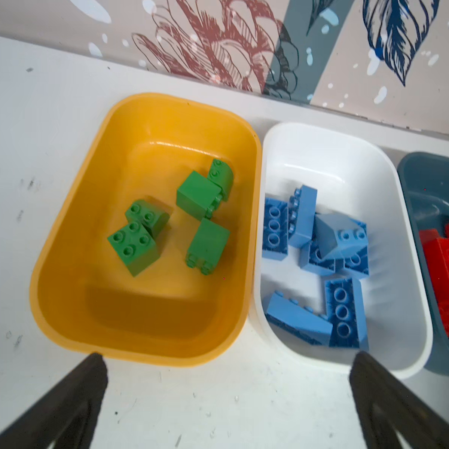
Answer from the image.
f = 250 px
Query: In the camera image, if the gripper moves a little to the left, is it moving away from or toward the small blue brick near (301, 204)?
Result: away from
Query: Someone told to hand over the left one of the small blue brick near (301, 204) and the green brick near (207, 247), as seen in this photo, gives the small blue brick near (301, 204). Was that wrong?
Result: yes
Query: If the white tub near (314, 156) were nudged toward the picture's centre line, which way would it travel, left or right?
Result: left
